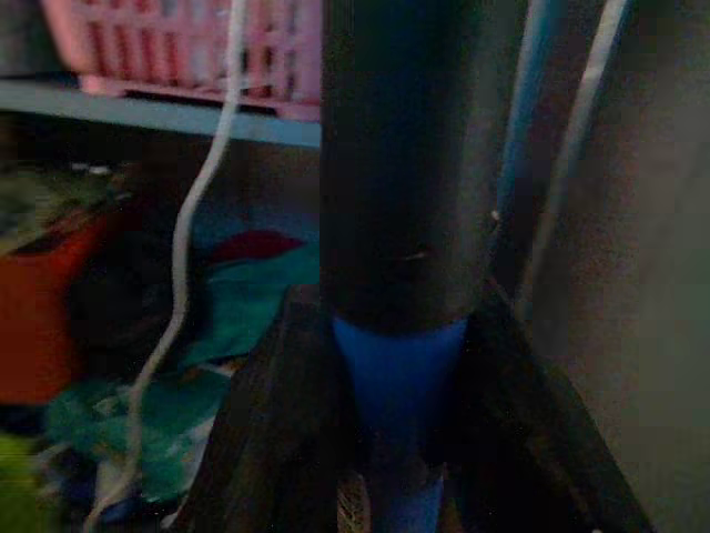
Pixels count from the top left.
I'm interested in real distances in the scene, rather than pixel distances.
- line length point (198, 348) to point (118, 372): 94 mm
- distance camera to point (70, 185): 568 mm
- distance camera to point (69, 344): 481 mm
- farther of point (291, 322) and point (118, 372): point (118, 372)
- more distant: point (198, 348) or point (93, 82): point (198, 348)
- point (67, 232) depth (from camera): 509 mm
